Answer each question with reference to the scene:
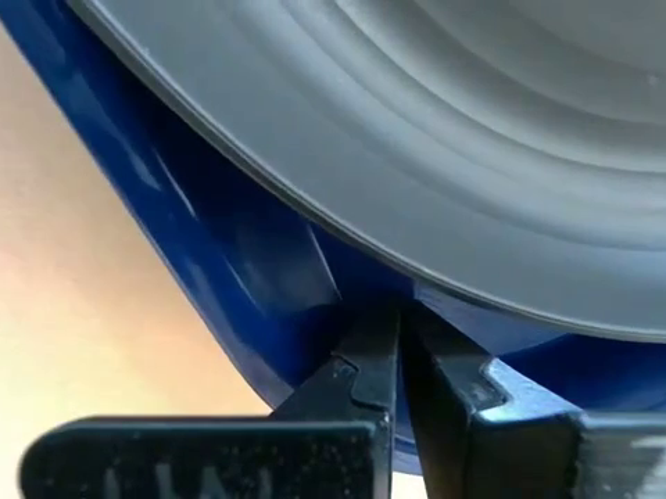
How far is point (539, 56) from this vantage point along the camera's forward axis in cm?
9.4

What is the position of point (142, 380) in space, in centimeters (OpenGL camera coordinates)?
(-5.1, -3.5, -12.3)

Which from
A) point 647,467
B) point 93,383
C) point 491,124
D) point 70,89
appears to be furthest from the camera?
point 93,383

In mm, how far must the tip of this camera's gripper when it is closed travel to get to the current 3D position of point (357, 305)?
13

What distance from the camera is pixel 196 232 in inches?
3.68

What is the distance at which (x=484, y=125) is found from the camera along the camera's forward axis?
0.323 feet

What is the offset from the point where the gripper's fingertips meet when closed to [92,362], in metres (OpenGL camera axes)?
(-0.079, -0.011, -0.011)

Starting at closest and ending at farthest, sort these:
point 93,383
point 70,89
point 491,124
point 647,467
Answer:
point 647,467 → point 70,89 → point 491,124 → point 93,383

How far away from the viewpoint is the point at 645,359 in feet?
0.391

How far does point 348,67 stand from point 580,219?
6.4 centimetres

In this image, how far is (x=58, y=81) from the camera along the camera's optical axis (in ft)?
0.255

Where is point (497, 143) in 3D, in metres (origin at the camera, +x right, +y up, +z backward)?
(0.037, 0.024, -0.099)

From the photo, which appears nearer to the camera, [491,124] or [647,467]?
[647,467]

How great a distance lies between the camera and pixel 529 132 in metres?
0.101

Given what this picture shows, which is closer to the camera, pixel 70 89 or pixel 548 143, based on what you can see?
pixel 70 89

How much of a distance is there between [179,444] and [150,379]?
3.81 inches

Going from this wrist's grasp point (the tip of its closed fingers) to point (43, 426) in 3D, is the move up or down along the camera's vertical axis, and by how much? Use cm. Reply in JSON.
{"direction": "down", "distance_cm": 3.0}

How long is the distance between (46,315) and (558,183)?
0.126m

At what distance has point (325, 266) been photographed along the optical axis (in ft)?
0.349

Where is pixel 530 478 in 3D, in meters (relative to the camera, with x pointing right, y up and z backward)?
(0.019, -0.022, -0.041)

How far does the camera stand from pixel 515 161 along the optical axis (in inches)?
3.97

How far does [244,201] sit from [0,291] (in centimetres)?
6.2

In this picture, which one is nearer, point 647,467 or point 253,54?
point 647,467

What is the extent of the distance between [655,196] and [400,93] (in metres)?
0.071

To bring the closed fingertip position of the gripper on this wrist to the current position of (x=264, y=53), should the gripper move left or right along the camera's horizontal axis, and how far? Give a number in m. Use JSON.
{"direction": "left", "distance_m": 0.030}

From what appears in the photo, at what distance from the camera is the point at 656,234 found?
106mm

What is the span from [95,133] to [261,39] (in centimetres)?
3.4
